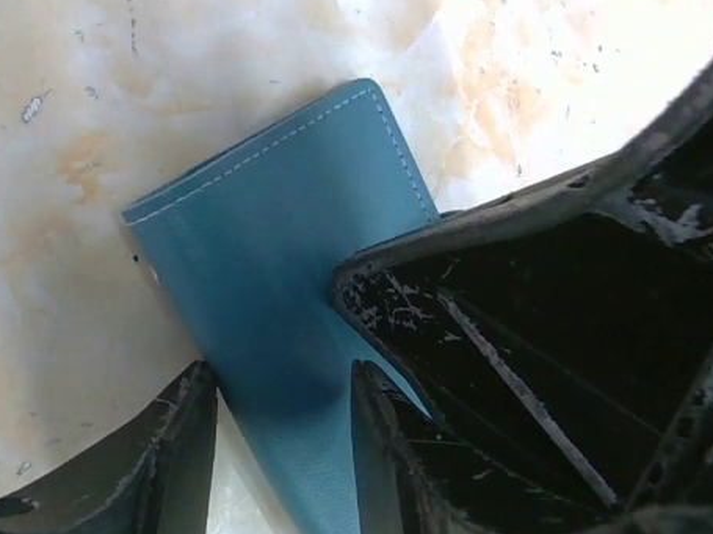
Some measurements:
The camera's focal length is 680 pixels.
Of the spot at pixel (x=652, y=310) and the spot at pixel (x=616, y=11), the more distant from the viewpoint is the spot at pixel (x=616, y=11).
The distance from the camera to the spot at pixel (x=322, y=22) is 173 mm.
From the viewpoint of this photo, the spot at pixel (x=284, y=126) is 148 mm away.
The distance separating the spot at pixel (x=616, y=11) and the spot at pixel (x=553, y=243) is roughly 182 mm.
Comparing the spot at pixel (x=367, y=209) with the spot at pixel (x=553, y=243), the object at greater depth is the spot at pixel (x=367, y=209).
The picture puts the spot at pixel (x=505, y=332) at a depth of 115 mm.
